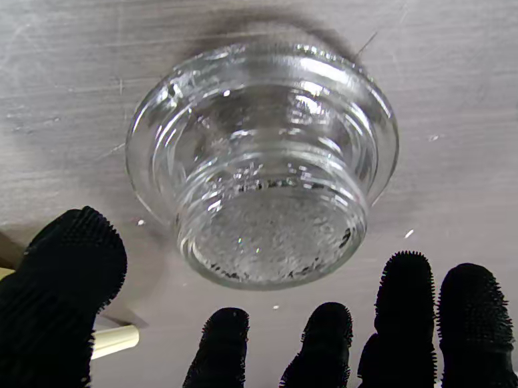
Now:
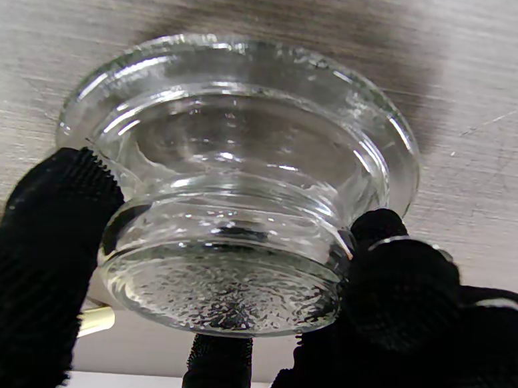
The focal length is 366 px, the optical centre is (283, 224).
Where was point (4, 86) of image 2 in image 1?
out of view
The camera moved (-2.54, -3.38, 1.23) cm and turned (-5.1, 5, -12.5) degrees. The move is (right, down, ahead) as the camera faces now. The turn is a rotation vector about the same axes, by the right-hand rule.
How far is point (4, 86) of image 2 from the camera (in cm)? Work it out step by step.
Same point in image 1: out of view, so can't triangulate
Estimated depth ≈ 9.5 cm
